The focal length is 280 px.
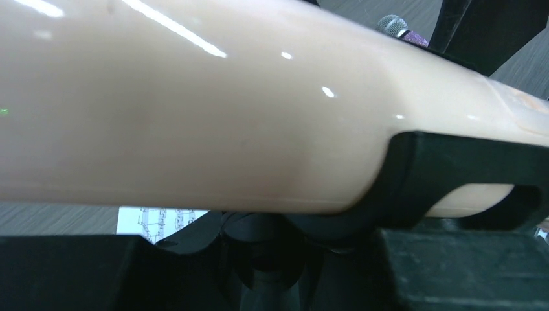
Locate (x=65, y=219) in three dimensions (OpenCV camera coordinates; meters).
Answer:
(-0.281, 0.083, 0.372)

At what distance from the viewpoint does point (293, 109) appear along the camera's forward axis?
0.050 metres

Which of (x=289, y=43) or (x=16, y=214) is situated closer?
(x=289, y=43)

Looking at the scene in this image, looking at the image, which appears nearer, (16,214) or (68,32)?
(68,32)

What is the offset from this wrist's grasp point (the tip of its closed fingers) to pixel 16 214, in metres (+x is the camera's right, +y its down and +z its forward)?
(-0.348, 0.060, 0.226)

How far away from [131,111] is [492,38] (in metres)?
0.118

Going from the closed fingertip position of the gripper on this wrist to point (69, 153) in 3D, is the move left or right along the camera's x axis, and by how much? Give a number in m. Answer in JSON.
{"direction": "left", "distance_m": 0.030}

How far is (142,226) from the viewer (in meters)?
0.363

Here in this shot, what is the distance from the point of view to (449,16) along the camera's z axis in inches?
3.55

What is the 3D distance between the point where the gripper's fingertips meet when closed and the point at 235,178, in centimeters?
9.8

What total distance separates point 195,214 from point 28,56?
350mm

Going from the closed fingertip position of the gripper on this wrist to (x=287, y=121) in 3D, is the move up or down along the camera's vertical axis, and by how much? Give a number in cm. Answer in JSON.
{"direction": "up", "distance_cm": 2.4}

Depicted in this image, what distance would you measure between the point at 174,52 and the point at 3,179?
3.4cm

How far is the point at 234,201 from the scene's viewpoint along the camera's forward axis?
56 mm

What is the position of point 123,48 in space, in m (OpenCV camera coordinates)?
(-0.023, -0.016, 0.041)

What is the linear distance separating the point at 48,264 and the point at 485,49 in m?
0.132

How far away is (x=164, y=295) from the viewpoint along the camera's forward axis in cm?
3.0

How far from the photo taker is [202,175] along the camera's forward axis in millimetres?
51

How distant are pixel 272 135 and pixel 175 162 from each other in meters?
0.018

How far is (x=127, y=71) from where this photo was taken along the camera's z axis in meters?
0.042

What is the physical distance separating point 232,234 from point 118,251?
51 mm

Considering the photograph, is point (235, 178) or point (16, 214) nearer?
point (235, 178)

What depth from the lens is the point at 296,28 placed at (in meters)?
0.049

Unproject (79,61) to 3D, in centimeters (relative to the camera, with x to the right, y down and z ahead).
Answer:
(-2.8, -1.4, 4.0)

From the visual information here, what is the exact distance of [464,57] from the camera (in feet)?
0.320
